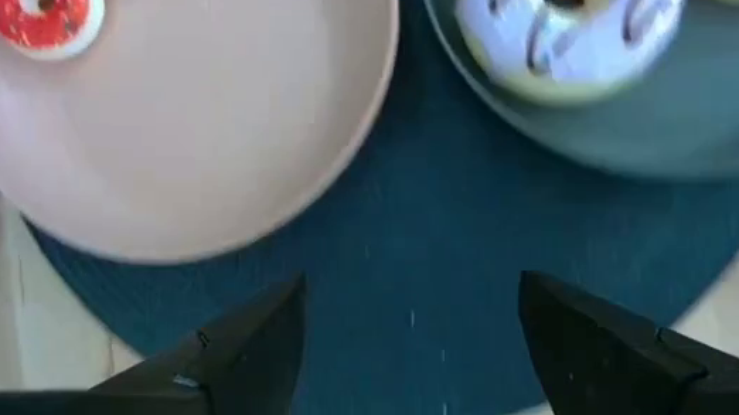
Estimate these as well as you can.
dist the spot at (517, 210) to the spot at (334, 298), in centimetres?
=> 8.7 cm
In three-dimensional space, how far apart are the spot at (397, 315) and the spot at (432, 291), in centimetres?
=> 1.8 cm
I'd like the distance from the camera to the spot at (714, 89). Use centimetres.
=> 18.5 cm
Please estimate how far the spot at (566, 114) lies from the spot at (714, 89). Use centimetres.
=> 6.0 cm
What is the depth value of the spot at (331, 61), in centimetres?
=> 20.5 cm
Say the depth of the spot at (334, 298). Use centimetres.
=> 20.1 cm
